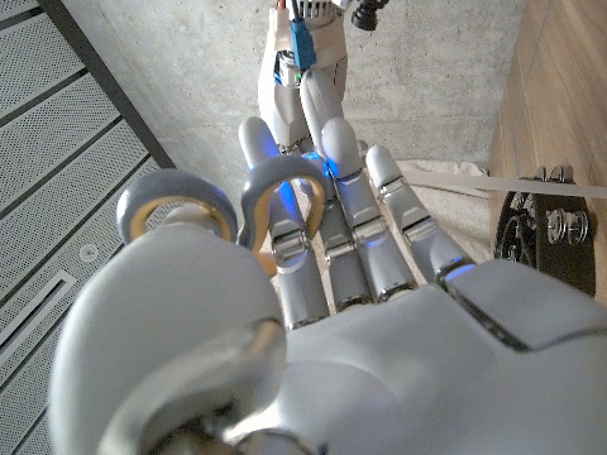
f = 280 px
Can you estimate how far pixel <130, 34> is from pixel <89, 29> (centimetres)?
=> 20.2cm
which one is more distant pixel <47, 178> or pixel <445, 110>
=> pixel <47, 178>
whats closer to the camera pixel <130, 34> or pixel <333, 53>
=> pixel <333, 53>
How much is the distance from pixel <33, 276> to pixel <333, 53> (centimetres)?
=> 141.7cm
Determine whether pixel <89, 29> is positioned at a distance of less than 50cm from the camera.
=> no
